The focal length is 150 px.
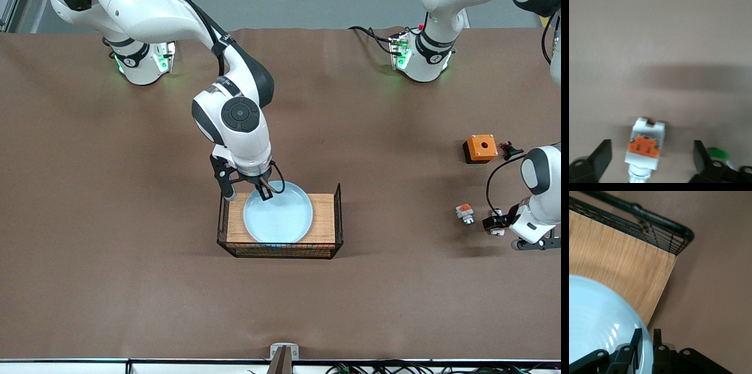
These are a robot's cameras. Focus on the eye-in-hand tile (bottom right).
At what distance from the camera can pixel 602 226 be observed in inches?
5.87

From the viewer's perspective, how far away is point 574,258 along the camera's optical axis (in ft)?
0.505

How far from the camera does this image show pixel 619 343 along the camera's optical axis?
0.520 ft

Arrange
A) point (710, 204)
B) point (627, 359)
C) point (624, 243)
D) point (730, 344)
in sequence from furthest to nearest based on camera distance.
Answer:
point (730, 344)
point (710, 204)
point (624, 243)
point (627, 359)

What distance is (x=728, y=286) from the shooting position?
1.025ft

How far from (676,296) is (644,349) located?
0.176 m

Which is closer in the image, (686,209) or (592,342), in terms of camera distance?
(592,342)

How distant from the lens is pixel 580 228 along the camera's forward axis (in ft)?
0.492

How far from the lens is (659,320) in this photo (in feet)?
1.070

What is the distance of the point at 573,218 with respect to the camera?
0.489 ft

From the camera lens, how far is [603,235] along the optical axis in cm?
15.0

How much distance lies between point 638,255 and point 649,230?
0.060 m

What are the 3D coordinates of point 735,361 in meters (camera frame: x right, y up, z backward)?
(0.168, -0.177, -0.331)

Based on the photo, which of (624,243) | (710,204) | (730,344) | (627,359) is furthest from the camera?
(730,344)

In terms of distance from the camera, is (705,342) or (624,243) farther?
(705,342)

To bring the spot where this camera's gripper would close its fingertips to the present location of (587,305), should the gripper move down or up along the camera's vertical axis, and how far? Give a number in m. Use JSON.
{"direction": "up", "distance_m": 0.036}

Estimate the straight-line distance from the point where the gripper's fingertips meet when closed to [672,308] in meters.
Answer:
0.164

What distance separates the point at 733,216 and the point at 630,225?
263mm

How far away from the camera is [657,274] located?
15.3 cm

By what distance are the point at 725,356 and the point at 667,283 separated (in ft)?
0.689

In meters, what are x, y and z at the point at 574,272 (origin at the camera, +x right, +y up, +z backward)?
(-0.092, 0.011, -0.156)

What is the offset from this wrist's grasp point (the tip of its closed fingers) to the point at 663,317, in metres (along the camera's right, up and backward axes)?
(0.021, -0.016, -0.162)

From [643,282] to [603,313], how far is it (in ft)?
0.180

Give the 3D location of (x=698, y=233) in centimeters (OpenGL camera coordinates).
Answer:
(7.6, 10.1, -30.2)

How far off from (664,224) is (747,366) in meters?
0.395

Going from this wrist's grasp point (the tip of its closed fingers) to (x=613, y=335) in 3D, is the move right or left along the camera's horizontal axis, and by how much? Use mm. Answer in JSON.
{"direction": "left", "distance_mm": 37}
